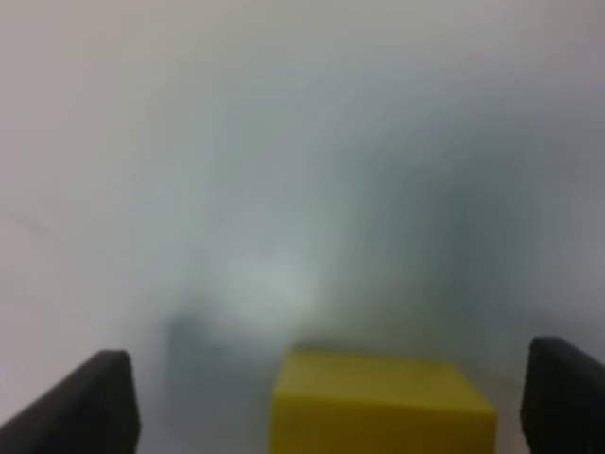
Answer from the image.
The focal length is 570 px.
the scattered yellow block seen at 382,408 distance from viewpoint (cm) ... 10.7
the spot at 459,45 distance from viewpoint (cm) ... 14.4
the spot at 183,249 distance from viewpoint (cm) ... 14.9
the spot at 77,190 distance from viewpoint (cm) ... 15.3
